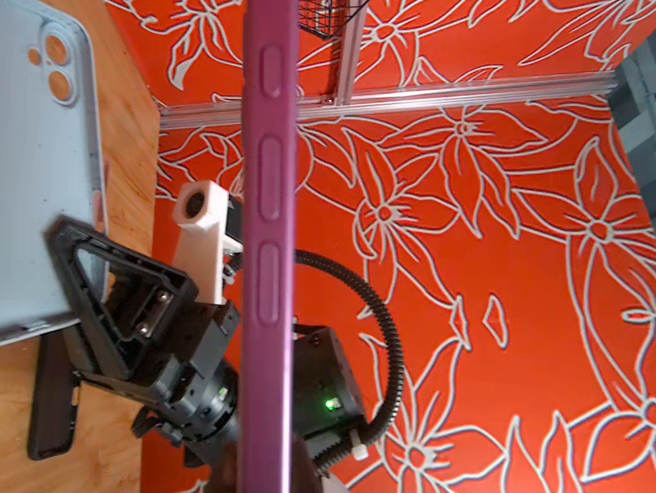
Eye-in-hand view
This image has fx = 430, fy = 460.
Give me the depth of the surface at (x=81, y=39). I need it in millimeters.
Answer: 210 mm, roughly.
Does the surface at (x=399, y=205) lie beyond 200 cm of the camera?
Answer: No
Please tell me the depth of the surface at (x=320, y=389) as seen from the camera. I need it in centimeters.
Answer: The camera is 28 cm from the surface at (x=320, y=389).
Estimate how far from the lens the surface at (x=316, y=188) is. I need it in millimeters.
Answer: Around 898 mm.
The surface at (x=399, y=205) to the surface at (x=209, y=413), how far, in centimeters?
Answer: About 69 cm, straight-line.
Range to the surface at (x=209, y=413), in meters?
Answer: Roughly 0.27 m from the viewpoint.
